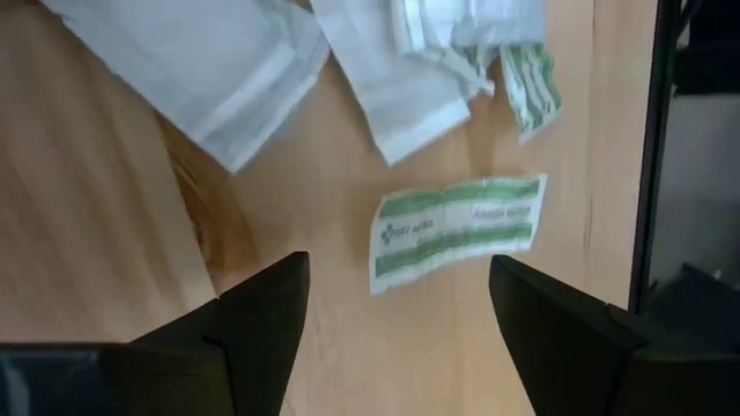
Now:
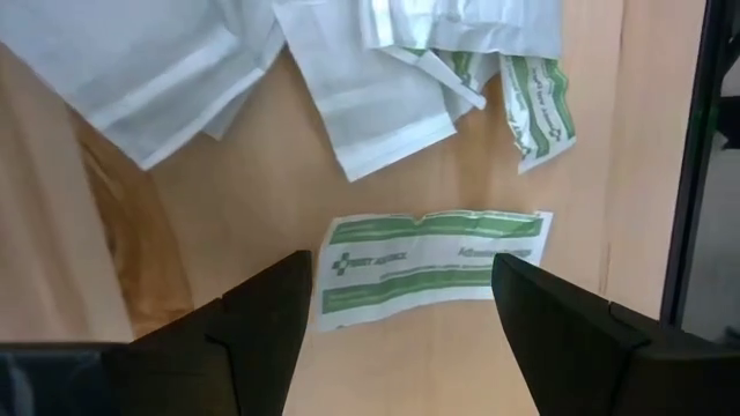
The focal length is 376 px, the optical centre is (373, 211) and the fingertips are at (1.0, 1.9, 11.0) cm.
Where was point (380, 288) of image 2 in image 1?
[416, 251]
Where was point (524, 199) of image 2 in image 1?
[523, 164]
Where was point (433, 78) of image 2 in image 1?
[452, 71]
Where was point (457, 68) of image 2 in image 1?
[469, 59]
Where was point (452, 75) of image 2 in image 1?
[469, 68]
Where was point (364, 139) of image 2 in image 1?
[399, 127]
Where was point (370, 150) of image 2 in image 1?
[404, 136]
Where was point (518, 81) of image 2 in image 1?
[515, 64]
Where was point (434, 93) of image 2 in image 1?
[452, 83]
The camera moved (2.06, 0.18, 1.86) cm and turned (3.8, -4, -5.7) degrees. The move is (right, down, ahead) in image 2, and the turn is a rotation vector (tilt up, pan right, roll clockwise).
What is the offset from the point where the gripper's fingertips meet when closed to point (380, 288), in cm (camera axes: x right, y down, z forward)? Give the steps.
In image 1: (416, 251)
Lens distortion: small
Without the rotation = (416, 251) rotated by (-3.8, 4, 5.7) degrees = (438, 282)
Disparity in x = 438 − 380 = 58 px
Pixels from centre = 438 − 373 = 65 px
Depth = (focal length × move right − pixels from centre × move ahead) / disparity = (376 × 2.06 − 65 × 1.86) / 58 = (774.56 − 120.9) / 58 = 653.66 / 58 = 11.3 cm
Right of the camera = (x − centre x) × depth / focal length = (380 − 373) × 11.3 / 376 = 0.2 cm
Down from the camera = (y − centre y) × depth / focal length = (288 − 211) × 11.3 / 376 = 2.3 cm
Offset = (right, down, depth) − fingertips = (0.2, 2.3, 11.3) − (1.0, 1.9, 11.0) = (-0.8, 0.4, 0.3) cm
Between the fingers? yes
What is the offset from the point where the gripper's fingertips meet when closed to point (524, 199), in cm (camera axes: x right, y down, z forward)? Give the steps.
In image 1: (523, 164)
Lens distortion: small
Without the rotation = (523, 164) rotated by (-3.8, 4, 5.7) degrees = (556, 205)
Disparity in x = 556 − 524 = 32 px
Pixels from centre = 556 − 373 = 183 px
Depth = (focal length × move right − pixels from centre × move ahead) / disparity = (376 × 2.06 − 183 × 1.86) / 32 = (774.56 − 340.38) / 32 = 434.18 / 32 = 13.6 cm
Right of the camera = (x − centre x) × depth / focal length = (524 − 373) × 13.6 / 376 = 5.5 cm
Down from the camera = (y − centre y) × depth / focal length = (199 − 211) × 13.6 / 376 = -0.4 cm
Offset = (right, down, depth) − fingertips = (5.5, -0.4, 13.6) − (1.0, 1.9, 11.0) = (4.5, -2.3, 2.6) cm
Between the fingers? no
